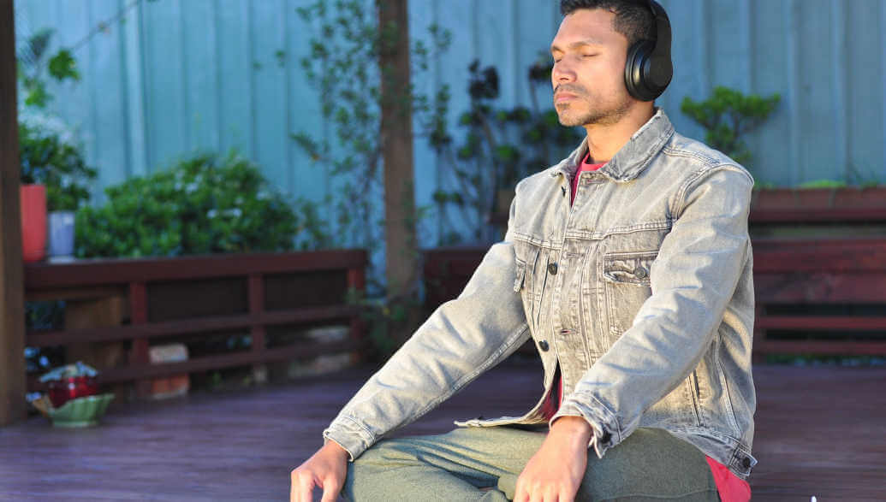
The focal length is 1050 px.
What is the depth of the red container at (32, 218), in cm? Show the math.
Endpoints: (33, 184), (35, 261)
Real span ≈ 35.8 cm
Span in the image = √((35 - 33)² + (261 - 184)²) = 77 px
Distance from the camera = focal length · real span / span in the image = 1050 · 35.8 / 77 = 488.2 cm
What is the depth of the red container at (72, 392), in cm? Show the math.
Endpoints: (47, 395), (96, 382)
Real span ≈ 20.9 cm
Span in the image = √((96 - 47)² + (395 - 382)²) = 51 px
Distance from the camera = focal length · real span / span in the image = 1050 · 20.9 / 51 = 430.3 cm
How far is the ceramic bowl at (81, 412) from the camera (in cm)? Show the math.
Endpoints: (48, 412), (112, 400)
Real span ≈ 27.1 cm
Span in the image = √((112 - 48)² + (412 - 400)²) = 65 px
Distance from the camera = focal length · real span / span in the image = 1050 · 27.1 / 65 = 437.8 cm
